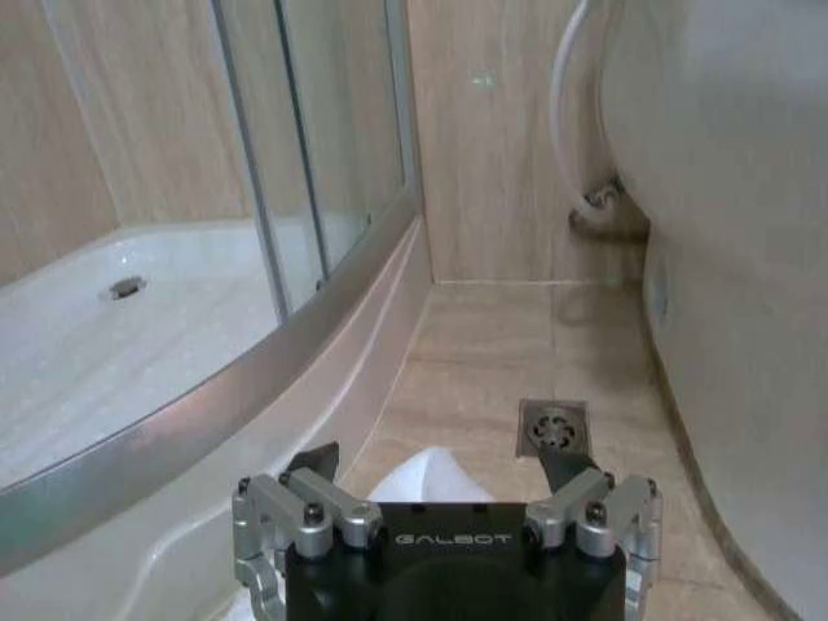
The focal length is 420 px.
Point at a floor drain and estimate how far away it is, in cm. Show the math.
Position in the image: (550, 423)
Edge pixels: (519, 428), (588, 428)
Size in the image = 588 - 519 = 69 px
True size ≈ 9.5 cm
Depth = focal length × true size / size in the image = 420 × 9.5 / 69 = 57.8 cm
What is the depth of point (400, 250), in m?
0.81
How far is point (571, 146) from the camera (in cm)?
79.1
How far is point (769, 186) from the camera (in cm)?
28.1
